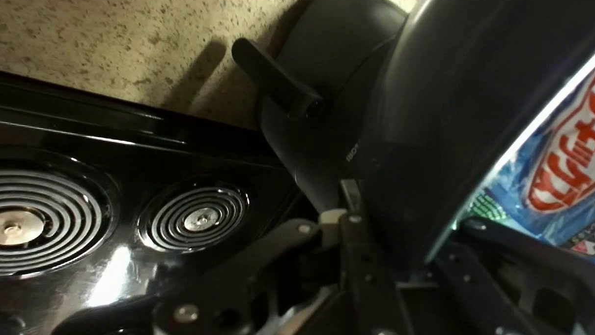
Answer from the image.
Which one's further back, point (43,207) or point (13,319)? Point (13,319).
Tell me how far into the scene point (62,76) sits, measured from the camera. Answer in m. Roughly 0.411 meters.
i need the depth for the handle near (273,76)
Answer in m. Roughly 0.405 meters.
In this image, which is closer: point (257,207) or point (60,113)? Point (60,113).
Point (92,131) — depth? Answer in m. Roughly 0.412 meters.
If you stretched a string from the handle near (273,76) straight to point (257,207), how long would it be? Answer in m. Roughly 0.292 meters.
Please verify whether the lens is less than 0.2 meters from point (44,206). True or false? False.
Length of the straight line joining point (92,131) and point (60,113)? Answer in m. Roughly 0.035 meters.
